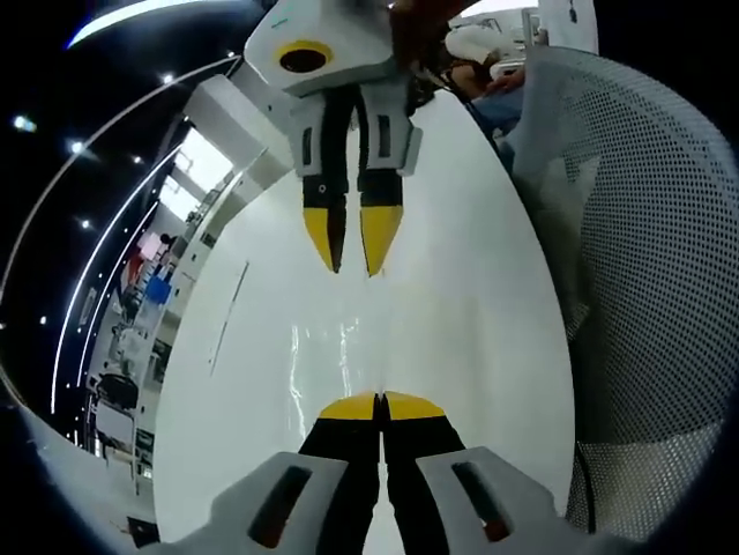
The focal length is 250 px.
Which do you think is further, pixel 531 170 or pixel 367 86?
pixel 531 170

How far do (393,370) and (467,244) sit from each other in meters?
0.144

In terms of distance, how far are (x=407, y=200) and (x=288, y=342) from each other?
0.846ft

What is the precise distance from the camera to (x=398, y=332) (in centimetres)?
22.9

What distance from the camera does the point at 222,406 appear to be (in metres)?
0.328

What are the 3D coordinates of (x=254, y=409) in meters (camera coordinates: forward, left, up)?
(0.281, 0.173, -0.185)

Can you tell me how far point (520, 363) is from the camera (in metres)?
0.152

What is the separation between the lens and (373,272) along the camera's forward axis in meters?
0.173

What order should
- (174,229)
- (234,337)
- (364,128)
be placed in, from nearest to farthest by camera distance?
(364,128), (234,337), (174,229)

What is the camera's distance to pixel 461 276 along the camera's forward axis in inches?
8.73

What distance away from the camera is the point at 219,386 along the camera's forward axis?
1.193 ft

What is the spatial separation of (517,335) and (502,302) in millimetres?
33

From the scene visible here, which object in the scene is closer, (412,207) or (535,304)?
(535,304)

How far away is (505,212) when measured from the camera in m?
0.228

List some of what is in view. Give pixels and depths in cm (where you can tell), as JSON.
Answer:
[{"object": "white table", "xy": [462, 289], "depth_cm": 21.4}, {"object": "clear plastic zip bag", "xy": [329, 353]}]

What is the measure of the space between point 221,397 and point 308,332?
0.250 m

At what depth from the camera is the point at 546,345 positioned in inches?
5.76

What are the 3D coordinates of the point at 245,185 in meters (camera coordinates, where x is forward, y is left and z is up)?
(2.431, 1.537, 1.108)
